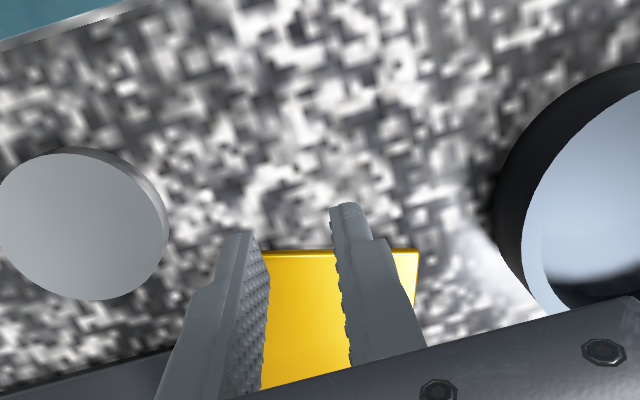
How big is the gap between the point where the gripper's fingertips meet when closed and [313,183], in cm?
5.3

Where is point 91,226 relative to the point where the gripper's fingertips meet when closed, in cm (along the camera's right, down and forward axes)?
(-9.0, -0.3, 4.0)

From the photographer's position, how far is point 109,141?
192 mm

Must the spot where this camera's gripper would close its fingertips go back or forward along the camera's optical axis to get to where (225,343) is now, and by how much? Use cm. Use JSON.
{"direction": "back", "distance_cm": 5.4}

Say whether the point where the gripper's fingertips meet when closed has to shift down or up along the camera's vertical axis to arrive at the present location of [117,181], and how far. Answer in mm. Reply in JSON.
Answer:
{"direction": "up", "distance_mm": 22}

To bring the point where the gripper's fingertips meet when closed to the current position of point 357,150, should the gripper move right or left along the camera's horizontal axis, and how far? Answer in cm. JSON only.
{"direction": "right", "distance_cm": 2.3}

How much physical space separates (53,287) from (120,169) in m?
0.067

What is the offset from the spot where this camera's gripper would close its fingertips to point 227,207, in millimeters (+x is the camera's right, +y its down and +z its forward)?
(-34, -11, 51)

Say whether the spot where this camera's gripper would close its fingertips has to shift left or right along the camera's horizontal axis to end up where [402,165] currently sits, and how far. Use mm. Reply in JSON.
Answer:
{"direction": "right", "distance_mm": 44}

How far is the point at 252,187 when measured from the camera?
0.203 metres

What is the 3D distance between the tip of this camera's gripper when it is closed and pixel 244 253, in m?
0.024

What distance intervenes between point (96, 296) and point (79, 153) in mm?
68

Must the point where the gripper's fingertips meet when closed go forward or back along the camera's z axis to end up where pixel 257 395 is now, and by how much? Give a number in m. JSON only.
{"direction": "back", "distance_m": 0.089}

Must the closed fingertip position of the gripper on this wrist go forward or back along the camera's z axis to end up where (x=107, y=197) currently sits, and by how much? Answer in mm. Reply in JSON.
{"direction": "forward", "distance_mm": 35}

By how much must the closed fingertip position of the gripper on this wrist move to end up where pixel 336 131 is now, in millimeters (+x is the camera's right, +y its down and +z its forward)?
(14, -44, 40)

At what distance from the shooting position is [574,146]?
0.561 ft

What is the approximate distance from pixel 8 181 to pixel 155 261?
66 mm

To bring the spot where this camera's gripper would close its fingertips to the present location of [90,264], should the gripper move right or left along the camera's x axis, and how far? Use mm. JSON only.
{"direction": "left", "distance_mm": 94}

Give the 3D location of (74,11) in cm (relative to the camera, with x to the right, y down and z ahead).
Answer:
(-53.8, -41.3, 100.3)

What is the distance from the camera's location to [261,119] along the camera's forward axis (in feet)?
0.627
